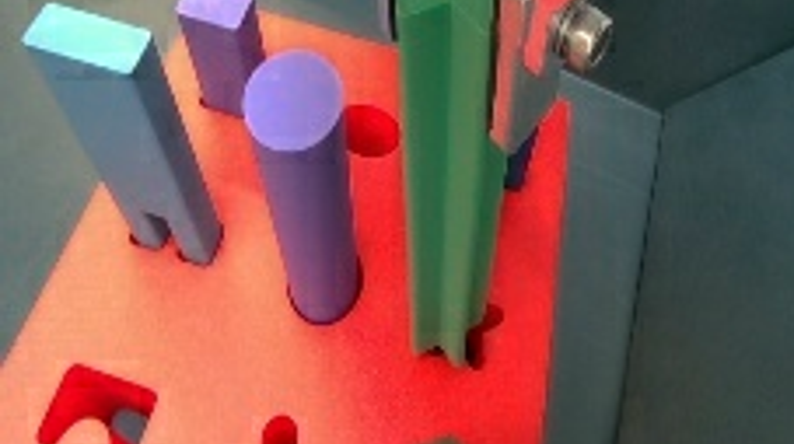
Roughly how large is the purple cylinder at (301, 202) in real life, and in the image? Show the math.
True size: about 10.1 cm
Endpoints: (288, 53), (313, 321)
Size in the image = sqrt((313 - 288)^2 + (321 - 53)^2) = 269 px
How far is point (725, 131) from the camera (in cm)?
33.4
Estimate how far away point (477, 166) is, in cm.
15.5
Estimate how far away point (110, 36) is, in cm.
18.4
